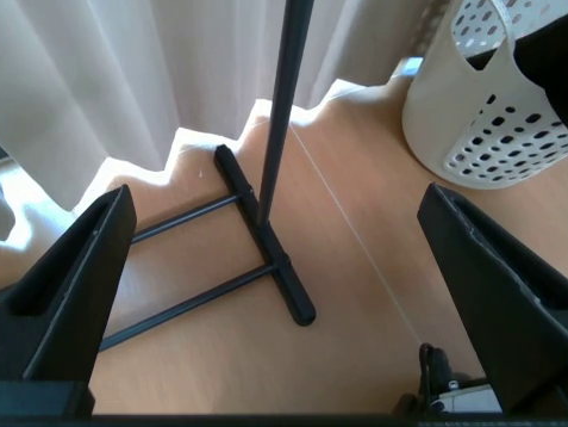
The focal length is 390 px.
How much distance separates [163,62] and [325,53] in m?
0.30

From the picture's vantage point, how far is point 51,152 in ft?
1.96

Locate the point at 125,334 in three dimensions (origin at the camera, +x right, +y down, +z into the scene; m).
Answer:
(-0.281, 0.214, 0.667)

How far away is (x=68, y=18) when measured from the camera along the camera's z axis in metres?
0.44

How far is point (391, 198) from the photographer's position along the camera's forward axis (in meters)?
0.86

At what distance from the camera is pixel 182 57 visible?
24.85 inches

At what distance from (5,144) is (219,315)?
0.44m

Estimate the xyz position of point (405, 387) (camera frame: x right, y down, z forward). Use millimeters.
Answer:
(214, 308, 709)

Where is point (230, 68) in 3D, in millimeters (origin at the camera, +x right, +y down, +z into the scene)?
(-90, -240, 641)

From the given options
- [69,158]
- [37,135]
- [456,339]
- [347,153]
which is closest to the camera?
[37,135]

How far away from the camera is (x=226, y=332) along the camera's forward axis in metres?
0.71

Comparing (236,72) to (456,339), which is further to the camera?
(456,339)

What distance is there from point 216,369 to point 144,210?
0.34 meters

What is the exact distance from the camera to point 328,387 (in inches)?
27.28

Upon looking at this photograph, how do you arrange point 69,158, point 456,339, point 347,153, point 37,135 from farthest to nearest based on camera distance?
point 347,153 > point 456,339 > point 69,158 > point 37,135

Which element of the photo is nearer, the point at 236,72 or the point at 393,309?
the point at 236,72

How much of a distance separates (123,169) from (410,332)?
2.156 feet

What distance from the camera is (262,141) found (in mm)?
886

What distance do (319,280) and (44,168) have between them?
526 millimetres

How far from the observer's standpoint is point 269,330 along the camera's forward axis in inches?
28.29

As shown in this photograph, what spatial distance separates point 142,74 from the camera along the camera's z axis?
0.58 m

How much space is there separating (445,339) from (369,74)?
0.59 metres

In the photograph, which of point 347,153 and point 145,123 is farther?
point 347,153
